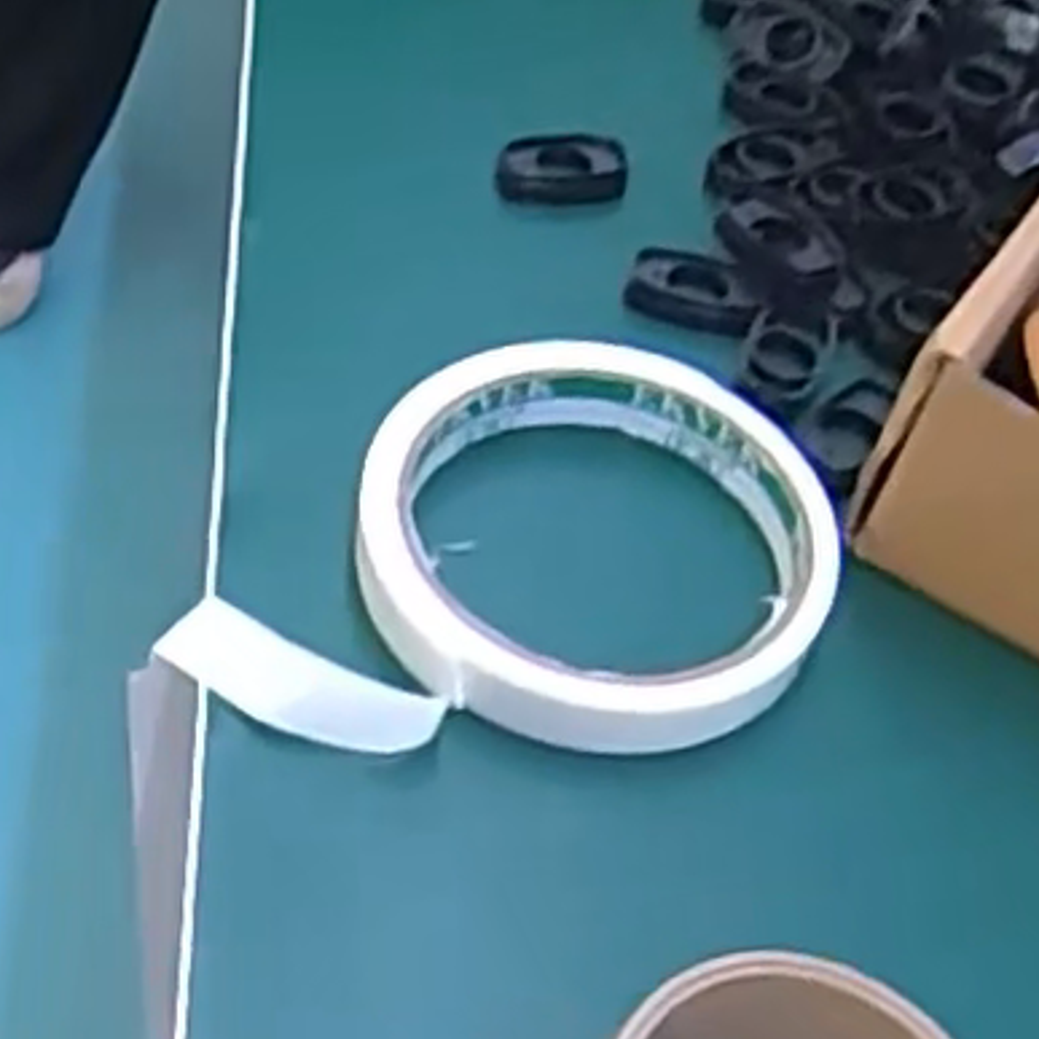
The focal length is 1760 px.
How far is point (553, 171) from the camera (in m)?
0.43
